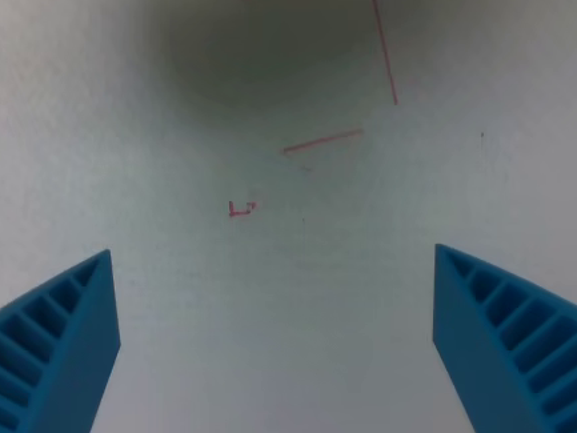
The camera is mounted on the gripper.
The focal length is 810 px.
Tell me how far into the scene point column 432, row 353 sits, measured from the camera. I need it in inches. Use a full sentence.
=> Point column 432, row 353 appears at a camera distance of 15.0 inches.
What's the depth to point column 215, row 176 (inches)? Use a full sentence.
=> The distance between the camera and point column 215, row 176 comes out to 13.2 inches.
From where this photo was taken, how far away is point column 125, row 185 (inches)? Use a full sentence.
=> Point column 125, row 185 has a depth from the camera of 13.2 inches.
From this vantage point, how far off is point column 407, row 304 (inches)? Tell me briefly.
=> The depth of point column 407, row 304 is 14.5 inches.
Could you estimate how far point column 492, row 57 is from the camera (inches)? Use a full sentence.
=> Judging by eye, point column 492, row 57 is 12.7 inches from the camera.
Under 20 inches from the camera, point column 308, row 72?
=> yes
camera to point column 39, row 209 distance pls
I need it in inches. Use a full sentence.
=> The camera sees point column 39, row 209 at a depth of 13.3 inches.
